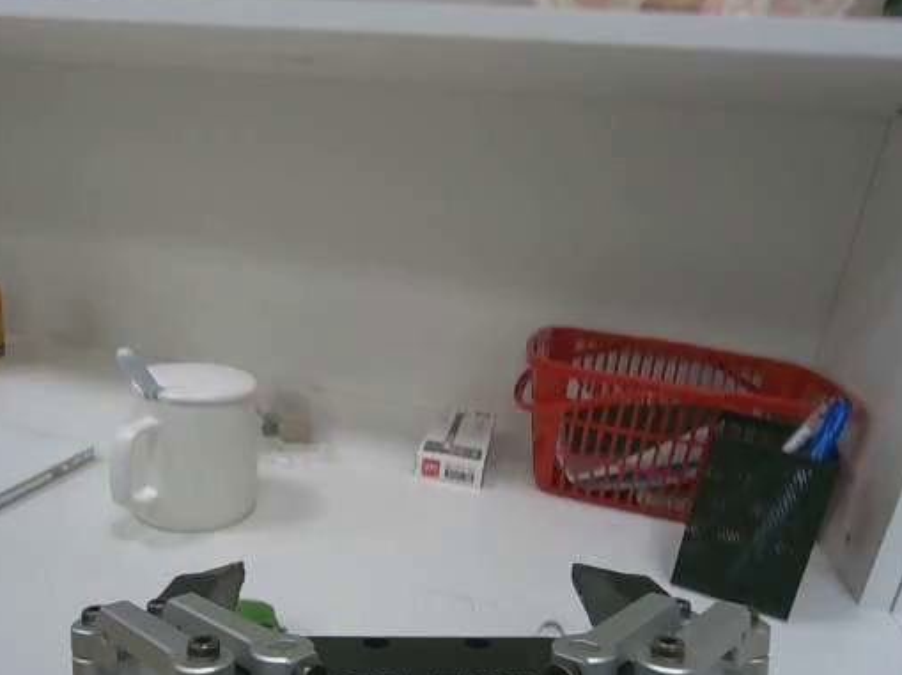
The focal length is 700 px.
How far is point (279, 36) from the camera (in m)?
0.494
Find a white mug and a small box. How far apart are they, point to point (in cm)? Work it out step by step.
White mug: pixel (185, 456), depth ≈ 44.7 cm
Small box: pixel (452, 452), depth ≈ 59.0 cm
Difference in the image plane ≈ 18.8 cm
Depth difference = 59.0 − 44.7 = 14.3 cm
Straight-line distance = √(difference in the image plane² + depth difference²) = √(18.8² + 14.3²) = 23.6 cm
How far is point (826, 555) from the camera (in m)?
0.523
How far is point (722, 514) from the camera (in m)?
0.434
